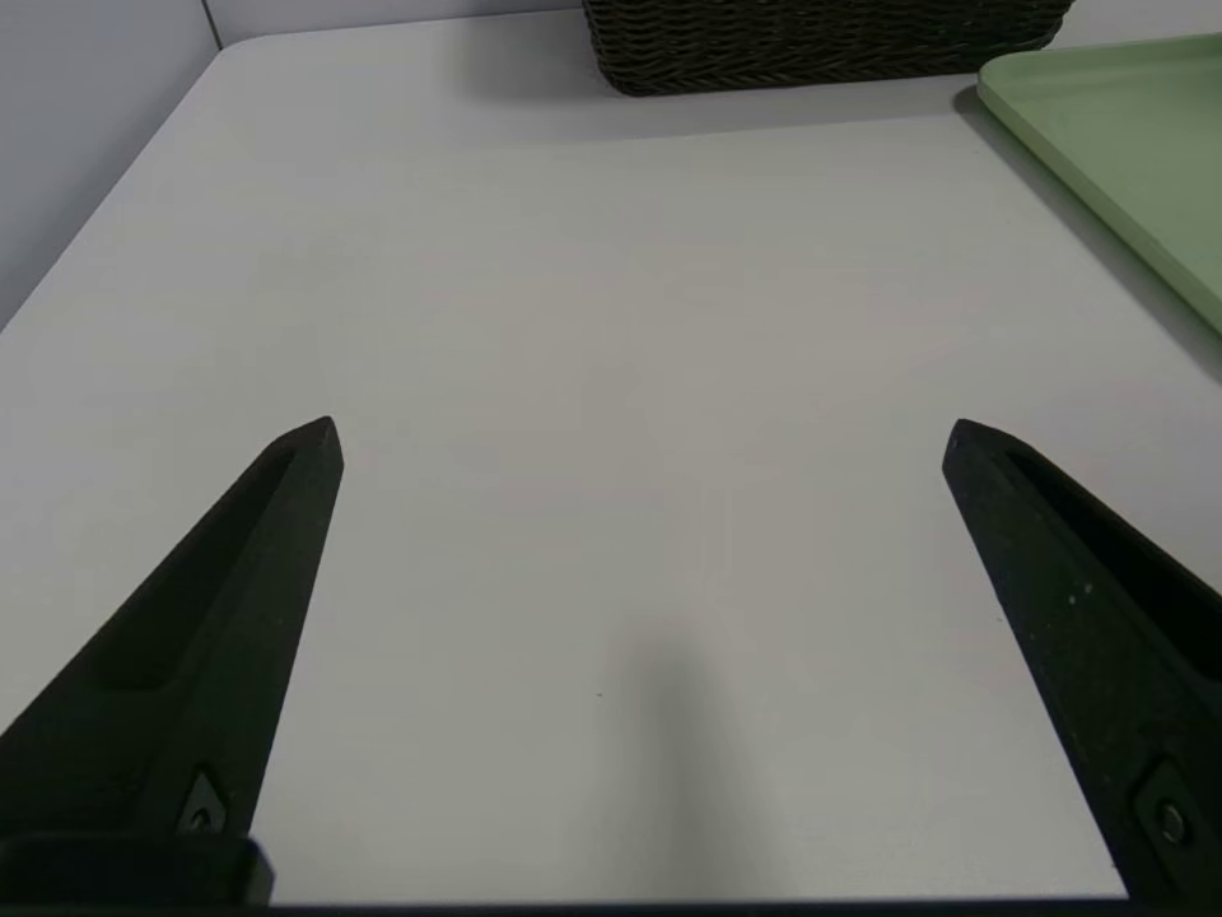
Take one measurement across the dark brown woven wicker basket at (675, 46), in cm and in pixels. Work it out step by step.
True size ≈ 22.8 cm
Edge pixels: (595, 47), (1038, 47)
Apparent size = 1038 - 595 = 443 px
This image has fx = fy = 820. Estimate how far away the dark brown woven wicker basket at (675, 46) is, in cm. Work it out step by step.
Distance = focal length · true size / apparent size = 820 · 22.8 / 443 = 42.2 cm
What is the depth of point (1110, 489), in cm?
22.7
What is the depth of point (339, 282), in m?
0.333
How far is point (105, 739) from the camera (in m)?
0.068
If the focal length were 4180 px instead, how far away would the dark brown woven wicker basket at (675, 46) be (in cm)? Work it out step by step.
Distance = focal length · true size / apparent size = 4180 · 22.8 / 443 = 215.1 cm
